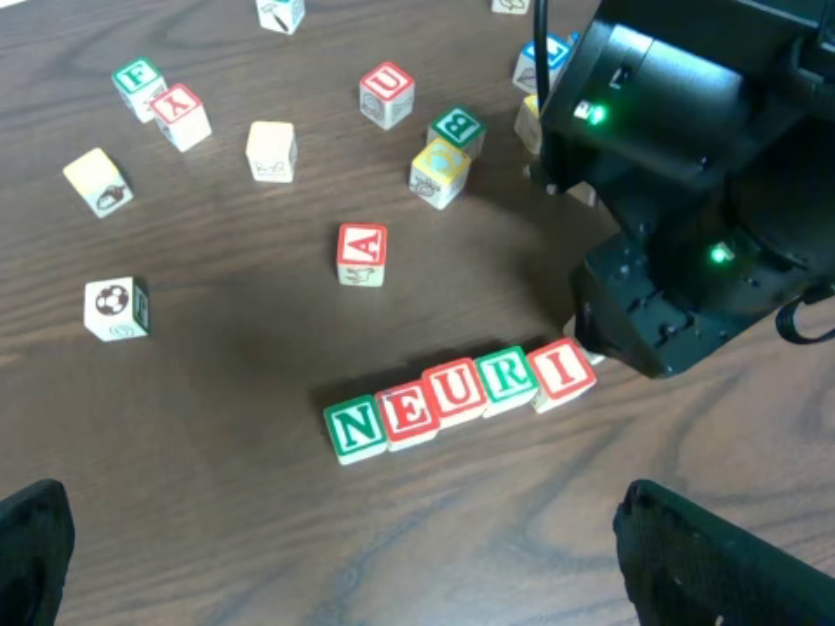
Query: Using column numbers that increase to the right, is the column of the cube seen at (115,301) the smaller number compared with the green block seen at (359,435)?
Result: yes
Query: To centre the cube seen at (115,301) by extending the frame, which side should I extend, right or left?
Result: left
